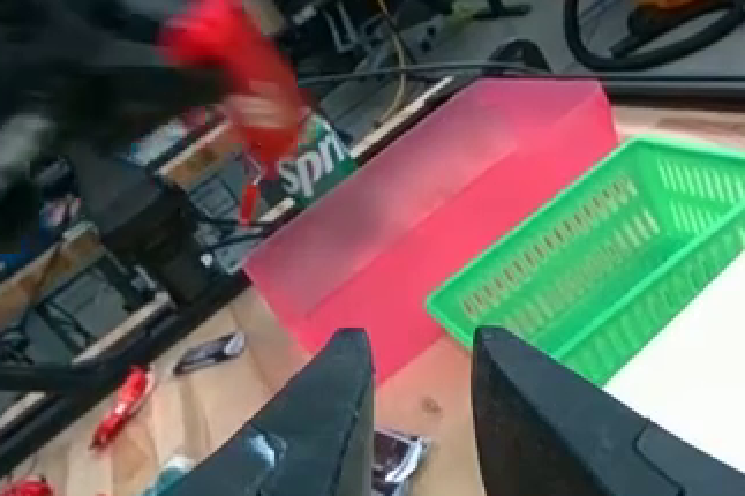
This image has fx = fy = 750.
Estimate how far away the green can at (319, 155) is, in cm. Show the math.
Actual size ≈ 6.5 cm
Endpoints: (285, 190), (339, 136)
Apparent size = sqrt((339 - 285)^2 + (190 - 136)^2) = 76 px
Depth = focal length * actual size / apparent size = 750 * 6.5 / 76 = 64.1 cm
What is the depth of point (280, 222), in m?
0.77
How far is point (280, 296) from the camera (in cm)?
61.1
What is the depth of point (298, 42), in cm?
375.6
